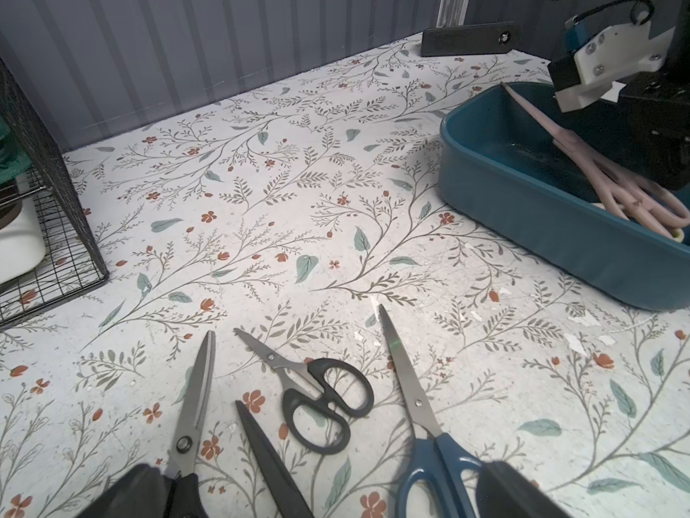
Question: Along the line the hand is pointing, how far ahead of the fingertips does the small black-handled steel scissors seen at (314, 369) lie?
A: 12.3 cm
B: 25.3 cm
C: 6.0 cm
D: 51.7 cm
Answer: A

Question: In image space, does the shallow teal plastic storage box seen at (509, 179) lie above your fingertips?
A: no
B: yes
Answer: B

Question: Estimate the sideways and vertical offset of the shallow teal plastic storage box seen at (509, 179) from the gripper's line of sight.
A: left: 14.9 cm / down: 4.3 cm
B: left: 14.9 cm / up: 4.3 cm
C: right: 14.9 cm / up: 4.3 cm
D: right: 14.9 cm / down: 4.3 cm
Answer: C

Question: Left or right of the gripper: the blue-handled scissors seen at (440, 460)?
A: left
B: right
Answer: B

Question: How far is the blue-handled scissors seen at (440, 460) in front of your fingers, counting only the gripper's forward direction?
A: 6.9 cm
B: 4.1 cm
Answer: A

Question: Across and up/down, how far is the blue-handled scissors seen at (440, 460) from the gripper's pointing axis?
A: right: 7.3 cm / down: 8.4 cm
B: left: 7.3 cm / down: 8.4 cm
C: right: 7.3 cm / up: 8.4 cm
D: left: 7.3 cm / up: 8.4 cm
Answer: A

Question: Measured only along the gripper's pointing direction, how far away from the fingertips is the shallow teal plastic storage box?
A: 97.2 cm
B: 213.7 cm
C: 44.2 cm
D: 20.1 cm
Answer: D

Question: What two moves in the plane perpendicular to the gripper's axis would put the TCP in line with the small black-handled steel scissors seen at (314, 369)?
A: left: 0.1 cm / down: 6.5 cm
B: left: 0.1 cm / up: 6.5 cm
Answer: A

